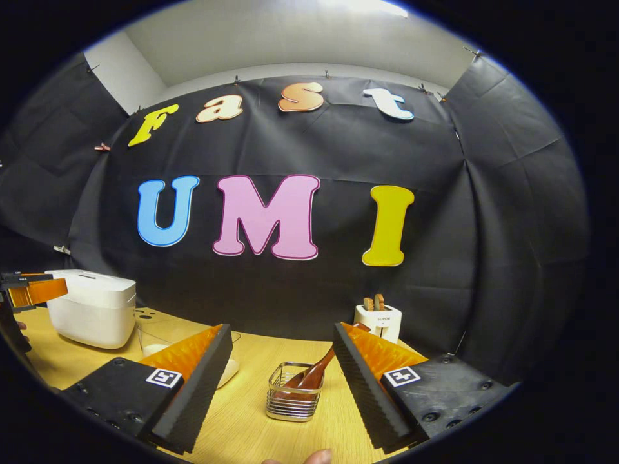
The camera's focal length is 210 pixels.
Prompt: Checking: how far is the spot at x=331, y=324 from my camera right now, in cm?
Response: About 66.7 centimetres.

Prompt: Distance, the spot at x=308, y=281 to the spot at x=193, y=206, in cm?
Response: About 51.6 centimetres, straight-line.

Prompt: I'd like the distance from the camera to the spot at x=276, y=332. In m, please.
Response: It's roughly 0.670 metres from the lens.

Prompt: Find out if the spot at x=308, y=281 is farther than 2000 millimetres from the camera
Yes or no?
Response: no

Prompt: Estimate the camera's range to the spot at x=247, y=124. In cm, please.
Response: Close to 74.9 centimetres.

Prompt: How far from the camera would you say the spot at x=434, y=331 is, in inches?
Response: It's 22.7 inches away.

